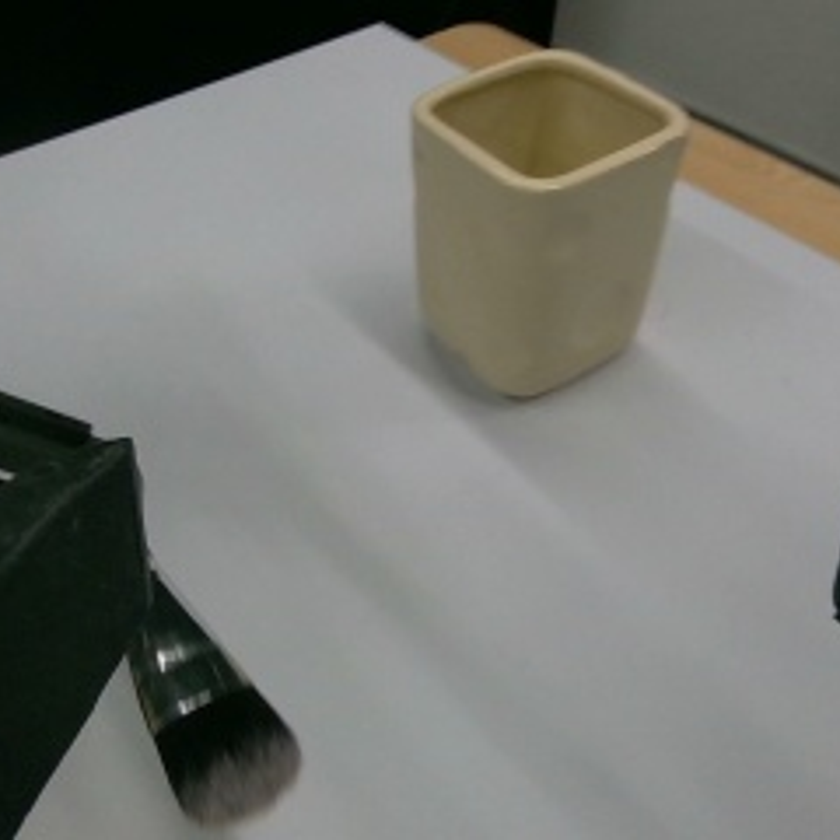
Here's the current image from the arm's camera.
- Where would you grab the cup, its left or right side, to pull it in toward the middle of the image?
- Left.
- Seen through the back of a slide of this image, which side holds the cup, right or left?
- Left.
